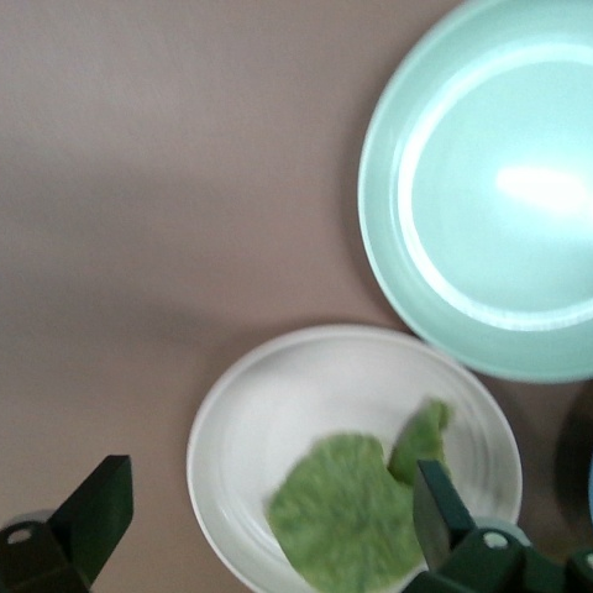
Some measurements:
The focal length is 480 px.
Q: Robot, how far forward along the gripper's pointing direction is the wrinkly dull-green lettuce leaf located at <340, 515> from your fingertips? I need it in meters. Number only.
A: 0.133
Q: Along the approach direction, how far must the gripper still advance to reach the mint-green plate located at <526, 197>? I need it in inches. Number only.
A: 4.0
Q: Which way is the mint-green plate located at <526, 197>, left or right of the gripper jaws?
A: right
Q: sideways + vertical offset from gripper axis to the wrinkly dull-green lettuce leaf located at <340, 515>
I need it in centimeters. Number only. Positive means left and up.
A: -3.3, -8.6
